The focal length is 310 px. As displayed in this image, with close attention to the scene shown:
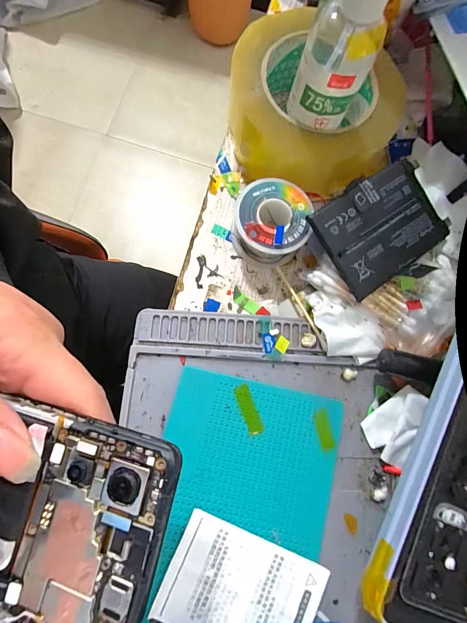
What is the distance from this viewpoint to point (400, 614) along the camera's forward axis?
15.9cm

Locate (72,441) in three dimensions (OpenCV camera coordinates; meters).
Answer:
(-0.062, 0.050, 0.118)

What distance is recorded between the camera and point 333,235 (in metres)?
0.202

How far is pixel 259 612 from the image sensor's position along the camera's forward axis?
0.178 m

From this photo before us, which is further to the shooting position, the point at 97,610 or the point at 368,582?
the point at 368,582

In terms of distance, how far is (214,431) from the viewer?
0.197 m

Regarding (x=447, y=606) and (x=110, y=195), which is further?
(x=110, y=195)

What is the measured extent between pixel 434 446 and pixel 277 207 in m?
0.170

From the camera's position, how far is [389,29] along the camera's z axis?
24.4 cm

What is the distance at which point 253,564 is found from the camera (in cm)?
18.2

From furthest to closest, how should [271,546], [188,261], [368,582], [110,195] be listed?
[110,195], [188,261], [271,546], [368,582]

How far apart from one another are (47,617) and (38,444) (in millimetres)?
57

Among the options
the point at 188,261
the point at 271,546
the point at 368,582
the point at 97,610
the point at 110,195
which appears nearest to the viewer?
the point at 97,610

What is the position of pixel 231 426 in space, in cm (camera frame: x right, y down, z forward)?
(-0.1, 7.4, 19.8)

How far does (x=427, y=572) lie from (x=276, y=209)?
228 mm

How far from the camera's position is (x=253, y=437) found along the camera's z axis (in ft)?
0.648

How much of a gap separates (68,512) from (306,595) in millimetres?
156

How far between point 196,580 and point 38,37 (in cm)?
159.5

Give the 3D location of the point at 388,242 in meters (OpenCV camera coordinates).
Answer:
(0.105, -0.047, 0.209)

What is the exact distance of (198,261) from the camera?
0.749 ft

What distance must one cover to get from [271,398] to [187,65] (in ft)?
4.689

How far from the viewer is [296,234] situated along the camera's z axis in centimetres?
20.7
